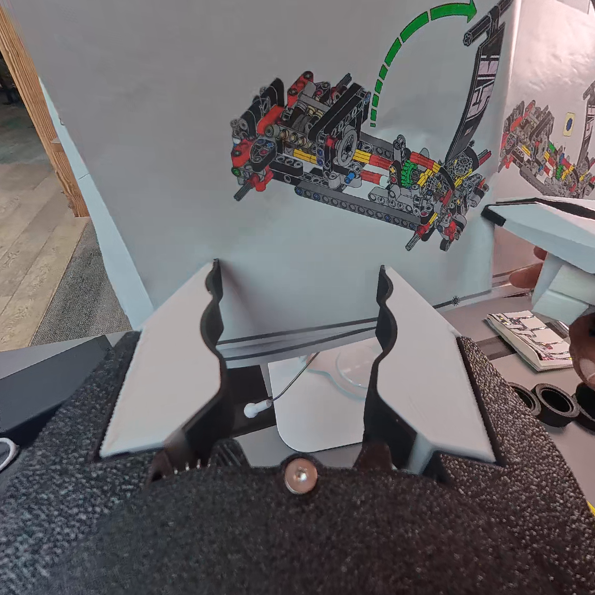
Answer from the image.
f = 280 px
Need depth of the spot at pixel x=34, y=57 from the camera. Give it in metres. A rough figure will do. about 0.10 m
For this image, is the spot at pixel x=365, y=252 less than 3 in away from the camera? no
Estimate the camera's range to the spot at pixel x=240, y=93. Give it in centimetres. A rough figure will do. about 11 cm
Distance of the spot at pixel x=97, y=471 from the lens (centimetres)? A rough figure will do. about 6 cm
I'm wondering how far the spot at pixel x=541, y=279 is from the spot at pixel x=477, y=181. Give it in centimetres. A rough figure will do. about 7 cm
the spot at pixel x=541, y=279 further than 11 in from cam no
